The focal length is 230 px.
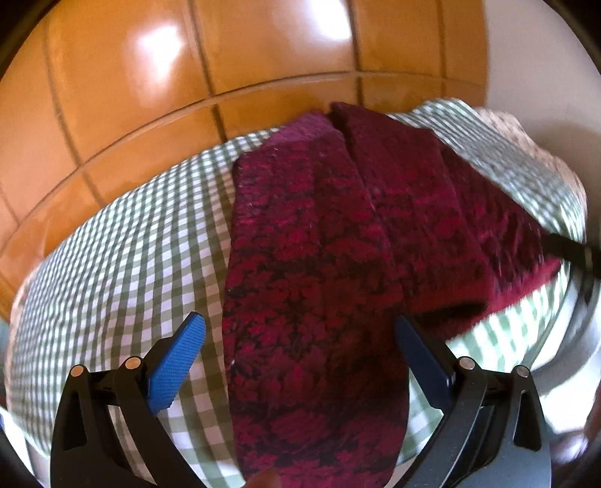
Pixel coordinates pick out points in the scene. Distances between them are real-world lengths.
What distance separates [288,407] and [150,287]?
21.8cm

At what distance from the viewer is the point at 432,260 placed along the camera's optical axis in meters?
0.143

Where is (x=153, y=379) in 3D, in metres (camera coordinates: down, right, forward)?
(0.043, -0.048, 0.056)

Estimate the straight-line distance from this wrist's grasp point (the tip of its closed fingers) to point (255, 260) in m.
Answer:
0.052

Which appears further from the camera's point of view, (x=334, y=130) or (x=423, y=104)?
(x=423, y=104)

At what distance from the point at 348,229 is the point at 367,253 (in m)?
0.027

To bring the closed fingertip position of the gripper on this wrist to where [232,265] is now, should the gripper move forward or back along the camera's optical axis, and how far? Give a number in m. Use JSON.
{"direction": "forward", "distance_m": 0.032}

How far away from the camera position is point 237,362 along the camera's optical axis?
11.0 cm

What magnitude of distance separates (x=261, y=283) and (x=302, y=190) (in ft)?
0.343

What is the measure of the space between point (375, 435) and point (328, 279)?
94mm

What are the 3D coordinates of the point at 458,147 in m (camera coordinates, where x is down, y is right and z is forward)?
(-0.215, 0.331, 0.368)

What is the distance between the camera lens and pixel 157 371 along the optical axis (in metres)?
0.060

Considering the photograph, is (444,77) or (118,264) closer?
(118,264)

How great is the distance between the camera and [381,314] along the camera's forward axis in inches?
4.54

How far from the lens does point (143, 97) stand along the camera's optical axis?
30.5 centimetres

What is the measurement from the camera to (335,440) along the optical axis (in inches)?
3.14

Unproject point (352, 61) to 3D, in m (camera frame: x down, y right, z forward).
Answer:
(-0.474, 0.129, 0.429)

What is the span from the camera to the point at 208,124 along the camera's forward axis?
0.417 m

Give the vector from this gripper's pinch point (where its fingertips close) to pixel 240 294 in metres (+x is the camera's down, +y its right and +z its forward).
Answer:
(-0.006, -0.038, 0.012)

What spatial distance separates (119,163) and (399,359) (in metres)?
0.578

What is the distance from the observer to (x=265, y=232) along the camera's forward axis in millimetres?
181

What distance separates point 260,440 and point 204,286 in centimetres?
16.7

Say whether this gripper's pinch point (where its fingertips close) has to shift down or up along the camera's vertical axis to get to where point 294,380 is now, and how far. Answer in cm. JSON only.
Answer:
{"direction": "down", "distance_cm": 3.0}

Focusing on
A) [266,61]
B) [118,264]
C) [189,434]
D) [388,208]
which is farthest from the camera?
[266,61]

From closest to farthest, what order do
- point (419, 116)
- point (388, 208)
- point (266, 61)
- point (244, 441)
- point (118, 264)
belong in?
1. point (244, 441)
2. point (388, 208)
3. point (118, 264)
4. point (266, 61)
5. point (419, 116)

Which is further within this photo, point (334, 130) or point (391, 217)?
point (334, 130)

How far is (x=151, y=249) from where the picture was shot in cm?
27.1
